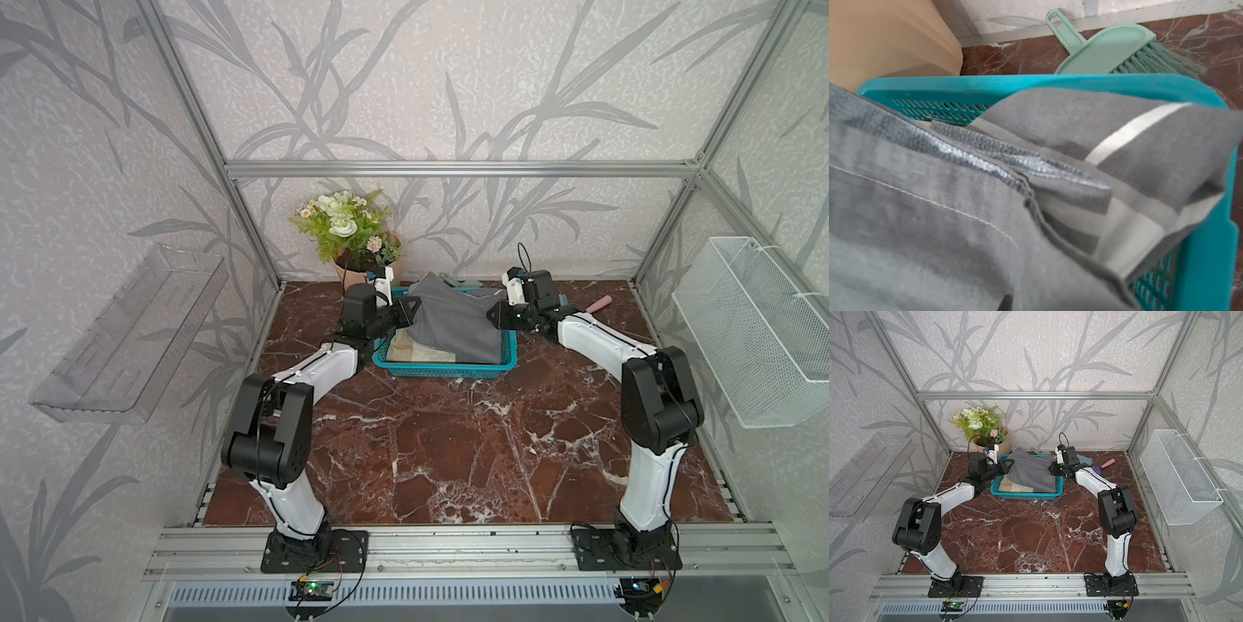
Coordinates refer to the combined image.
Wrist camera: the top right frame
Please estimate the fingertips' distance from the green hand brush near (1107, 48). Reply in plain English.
9.9 inches from the fingertips.
